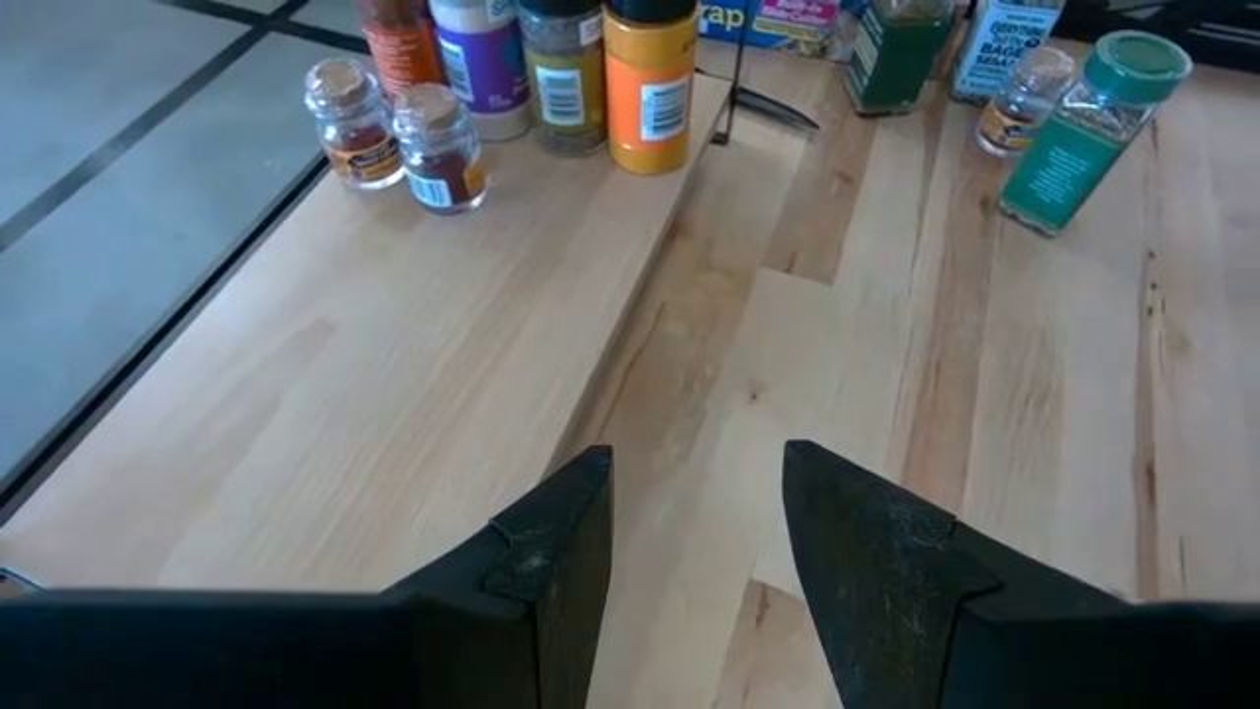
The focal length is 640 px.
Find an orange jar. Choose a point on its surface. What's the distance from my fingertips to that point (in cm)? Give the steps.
Where the fingertips would meet: pixel (692, 472), depth ≈ 11.0 cm
Orange jar: pixel (644, 60), depth ≈ 30.2 cm
Ahead = object depth - fingertip depth = 30.2 - 11.0 = 19.2 cm
Right of the fingertips ≈ -0.5 cm
Down from the fingertips ≈ -16.2 cm
Distance = √(ahead² + right² + down²) = √(19.2² + (-0.5)² + (-16.2)²) = 25.1 cm
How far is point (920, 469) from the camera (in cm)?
31.7
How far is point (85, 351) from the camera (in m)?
1.32
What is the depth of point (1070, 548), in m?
0.29
